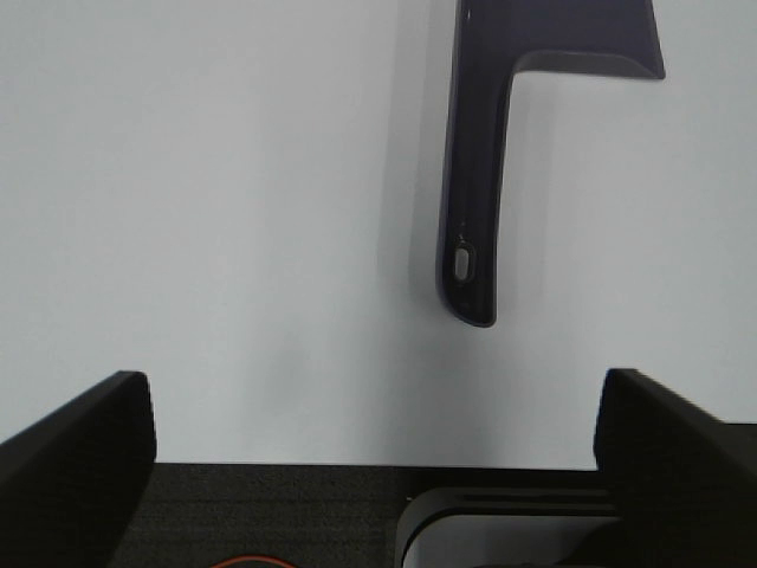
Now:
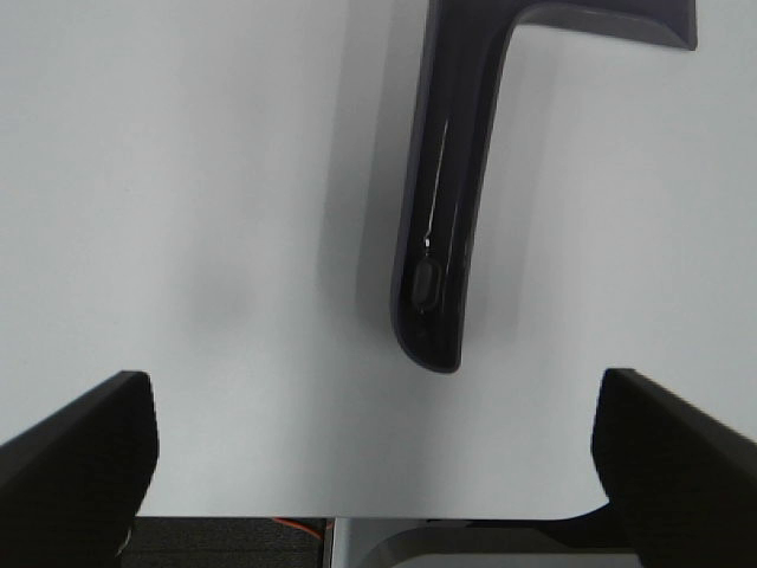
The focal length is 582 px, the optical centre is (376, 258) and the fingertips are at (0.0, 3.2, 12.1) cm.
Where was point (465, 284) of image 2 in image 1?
[494, 262]
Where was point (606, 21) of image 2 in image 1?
[585, 60]
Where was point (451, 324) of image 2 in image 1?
[486, 291]
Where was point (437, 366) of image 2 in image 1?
[477, 322]
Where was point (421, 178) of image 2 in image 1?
[453, 188]
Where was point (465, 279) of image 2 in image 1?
[494, 259]
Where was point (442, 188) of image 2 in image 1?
[471, 195]
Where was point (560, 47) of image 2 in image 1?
[555, 87]
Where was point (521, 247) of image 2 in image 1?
[540, 241]
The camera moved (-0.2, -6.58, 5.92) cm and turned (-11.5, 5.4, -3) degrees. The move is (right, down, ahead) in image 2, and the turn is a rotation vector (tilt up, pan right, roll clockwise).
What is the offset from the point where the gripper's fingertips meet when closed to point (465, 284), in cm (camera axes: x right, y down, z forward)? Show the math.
Match in image 1: (494, 262)
Lens distortion: small
Without the rotation = (494, 262) rotated by (11.5, -5.4, 3) degrees = (442, 149)
Shift in y = 149 − 284 = -135 px
Pixels from centre = 149 − 258 = -109 px
Depth = (focal length × move down − pixels from centre × move ahead) ÷ shift = (582 × (-6.58) − (-109) × 5.92) ÷ (-135) = (-3829.56 − (-645.28)) ÷ (-135) = -3184.28 ÷ (-135) = 23.6 cm
Right of the camera = (x − centre x) × depth ÷ focal length = (465 − 376) × 23.6 ÷ 582 = 3.6 cm
Down from the camera = (y − centre y) × depth ÷ focal length = (284 − 258) × 23.6 ÷ 582 = 1.1 cm
From the fingertips = (right, down, depth) − fingertips = (3.6, 1.1, 23.6) − (0.0, 3.2, 12.1) = (3.6, -2.1, 11.5) cm
Between the fingers? no
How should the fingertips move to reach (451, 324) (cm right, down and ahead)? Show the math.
Match in image 1: (486, 291)
Lens distortion: small
Without the rotation = (486, 291) rotated by (11.5, -5.4, 3) degrees = (432, 178)
Shift in y = 178 − 324 = -146 px
Pixels from centre = 178 − 258 = -80 px
Depth = (focal length × move down − pixels from centre × move ahead) ÷ shift = (582 × (-6.58) − (-80) × 5.92) ÷ (-146) = (-3829.56 − (-473.6)) ÷ (-146) = -3355.96 ÷ (-146) = 23.0 cm
Right of the camera = (x − centre x) × depth ÷ focal length = (451 − 376) × 23.0 ÷ 582 = 3.0 cm
Down from the camera = (y − centre y) × depth ÷ focal length = (324 − 258) × 23.0 ÷ 582 = 2.6 cm
From the fingertips = (right, down, depth) − fingertips = (3.0, 2.6, 23.0) − (0.0, 3.2, 12.1) = (3.0, -0.6, 10.9) cm
Between the fingers? no
